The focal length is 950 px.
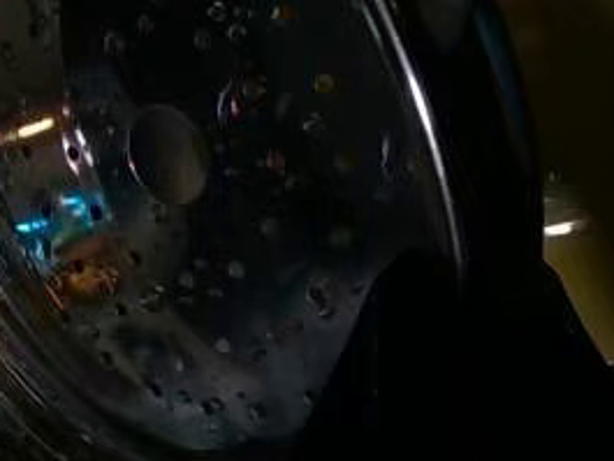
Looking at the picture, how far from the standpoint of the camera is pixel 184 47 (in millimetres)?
161

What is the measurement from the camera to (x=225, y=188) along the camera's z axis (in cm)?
16.4

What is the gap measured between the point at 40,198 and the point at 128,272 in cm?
2.6

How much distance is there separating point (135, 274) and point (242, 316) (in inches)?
1.08

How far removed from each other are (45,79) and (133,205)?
3.0 cm

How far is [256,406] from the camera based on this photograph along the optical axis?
175mm

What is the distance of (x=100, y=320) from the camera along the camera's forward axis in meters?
0.196

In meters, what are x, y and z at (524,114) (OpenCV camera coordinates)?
(0.023, -0.012, 0.096)

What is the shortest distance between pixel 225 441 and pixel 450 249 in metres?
0.104

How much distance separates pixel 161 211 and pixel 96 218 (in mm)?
19

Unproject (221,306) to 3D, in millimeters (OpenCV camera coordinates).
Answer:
(-15, 14, 174)

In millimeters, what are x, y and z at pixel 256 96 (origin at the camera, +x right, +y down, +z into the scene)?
(-8, -22, 152)

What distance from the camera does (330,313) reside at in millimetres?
157

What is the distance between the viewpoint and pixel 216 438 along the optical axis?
0.182 metres

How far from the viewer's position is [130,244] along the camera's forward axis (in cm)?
18.6

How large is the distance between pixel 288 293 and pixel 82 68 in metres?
0.060

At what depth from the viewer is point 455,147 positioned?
8.8 cm

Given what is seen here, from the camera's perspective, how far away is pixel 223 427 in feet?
0.594
